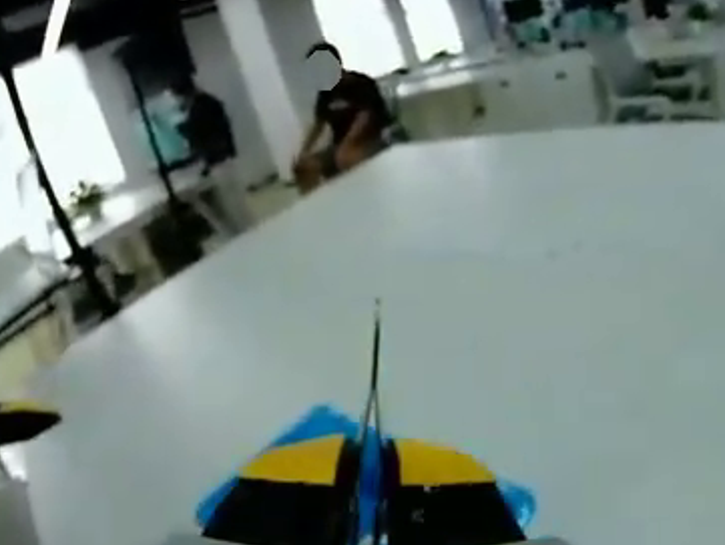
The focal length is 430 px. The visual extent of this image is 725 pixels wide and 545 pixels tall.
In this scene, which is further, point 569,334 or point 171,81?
point 171,81

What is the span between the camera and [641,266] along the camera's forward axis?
1.230 feet

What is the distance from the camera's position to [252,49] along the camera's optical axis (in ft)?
12.342

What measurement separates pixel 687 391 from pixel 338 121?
2421 mm

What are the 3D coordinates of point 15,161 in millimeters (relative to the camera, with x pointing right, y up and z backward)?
(-3321, 953, -2949)

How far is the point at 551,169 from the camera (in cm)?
69.3

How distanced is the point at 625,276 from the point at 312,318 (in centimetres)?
35.9

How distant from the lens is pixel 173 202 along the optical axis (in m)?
1.851

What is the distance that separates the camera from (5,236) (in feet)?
9.797

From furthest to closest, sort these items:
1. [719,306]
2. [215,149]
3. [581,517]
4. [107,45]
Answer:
[107,45], [215,149], [719,306], [581,517]

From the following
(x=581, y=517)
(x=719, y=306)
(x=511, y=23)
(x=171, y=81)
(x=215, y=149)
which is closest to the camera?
(x=581, y=517)

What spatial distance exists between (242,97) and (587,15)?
4.287 metres

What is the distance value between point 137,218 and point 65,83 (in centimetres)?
261.6

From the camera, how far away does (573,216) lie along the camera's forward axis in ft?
1.703

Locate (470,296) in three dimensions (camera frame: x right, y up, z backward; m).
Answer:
(0.116, -0.027, -0.446)

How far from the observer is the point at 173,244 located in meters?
2.556

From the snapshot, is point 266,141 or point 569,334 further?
point 266,141

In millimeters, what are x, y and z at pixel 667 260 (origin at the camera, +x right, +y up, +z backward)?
(321, 5, -365)

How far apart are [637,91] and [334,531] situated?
2.080m

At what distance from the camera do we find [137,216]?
198.0 centimetres

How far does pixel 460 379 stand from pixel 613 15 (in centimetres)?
536.4

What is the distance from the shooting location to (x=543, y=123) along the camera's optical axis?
2424 mm
